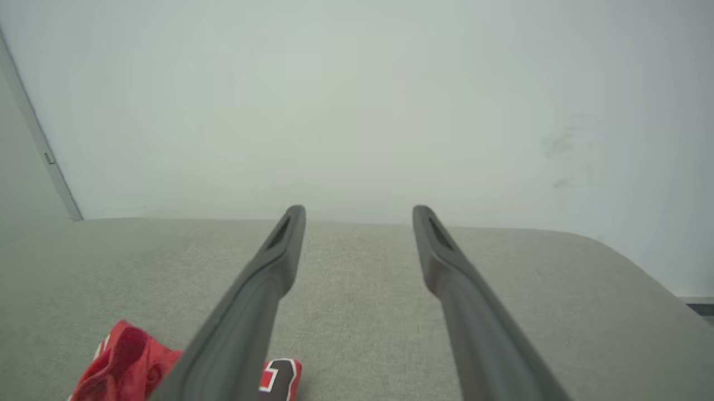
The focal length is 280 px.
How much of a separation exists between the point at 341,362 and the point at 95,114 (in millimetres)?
948

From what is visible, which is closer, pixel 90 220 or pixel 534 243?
pixel 534 243

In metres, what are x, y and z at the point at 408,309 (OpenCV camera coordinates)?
(0.059, 0.125, 0.293)

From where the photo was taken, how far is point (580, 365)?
227mm

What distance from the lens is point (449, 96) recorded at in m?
0.57

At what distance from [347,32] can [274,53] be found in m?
0.17

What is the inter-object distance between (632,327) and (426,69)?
0.51 metres

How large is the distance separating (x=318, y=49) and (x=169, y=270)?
49.9 cm

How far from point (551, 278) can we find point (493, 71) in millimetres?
408

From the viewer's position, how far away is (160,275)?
0.36 meters

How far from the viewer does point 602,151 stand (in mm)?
562

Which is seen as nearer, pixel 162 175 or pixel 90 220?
pixel 90 220

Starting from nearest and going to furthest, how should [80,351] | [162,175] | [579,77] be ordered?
[80,351], [579,77], [162,175]

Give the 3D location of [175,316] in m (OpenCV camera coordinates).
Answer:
(-0.196, 0.134, 0.294)

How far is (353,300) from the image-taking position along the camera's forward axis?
308 millimetres

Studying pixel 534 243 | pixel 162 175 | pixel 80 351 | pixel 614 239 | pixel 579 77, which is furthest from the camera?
pixel 162 175

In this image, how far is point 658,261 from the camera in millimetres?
633

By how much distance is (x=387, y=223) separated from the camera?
0.71 m

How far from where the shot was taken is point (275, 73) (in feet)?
2.02

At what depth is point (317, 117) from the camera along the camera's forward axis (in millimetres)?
635

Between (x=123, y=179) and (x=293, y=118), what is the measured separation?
0.60 meters

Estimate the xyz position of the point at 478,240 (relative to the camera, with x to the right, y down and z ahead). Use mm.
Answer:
(199, 73, 433)

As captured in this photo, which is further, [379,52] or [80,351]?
[379,52]
